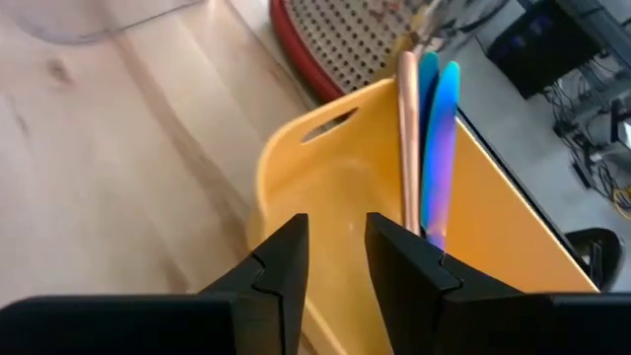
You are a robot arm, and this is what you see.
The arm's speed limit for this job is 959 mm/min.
<question>Determine if the end effector, advanced 50 millimetres along its pointing direction, would still be short of the spot at [408, 138]. Yes or no?</question>
<answer>Yes.</answer>
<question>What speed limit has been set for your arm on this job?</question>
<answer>959 mm/min</answer>
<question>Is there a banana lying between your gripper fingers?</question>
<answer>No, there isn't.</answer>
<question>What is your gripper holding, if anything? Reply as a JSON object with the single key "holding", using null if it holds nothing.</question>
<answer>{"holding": null}</answer>
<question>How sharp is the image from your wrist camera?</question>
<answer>The image is fairly soft, with the wooden surface on the left looking blurry.</answer>
<question>What side-to-side motion aligns the claw with the spot at [408, 138]? Report lengths in millimeters.</question>
<answer>Roughly 44 millimetres right for the spot at [408, 138].</answer>
